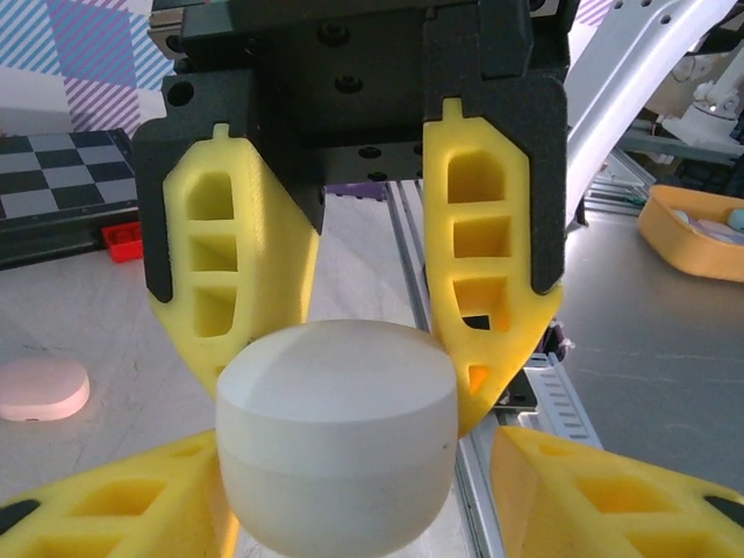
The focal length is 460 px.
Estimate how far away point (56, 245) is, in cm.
42.7
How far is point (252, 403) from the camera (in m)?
0.066
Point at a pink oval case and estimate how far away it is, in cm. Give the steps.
Location: (41, 390)
Edges: (45, 357), (45, 421)
Size in the image = 421 − 357 = 64 px
Real size ≈ 4.4 cm
Depth = focal length × real size / size in the image = 460 × 4.4 / 64 = 31.6 cm
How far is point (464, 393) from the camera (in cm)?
8.8
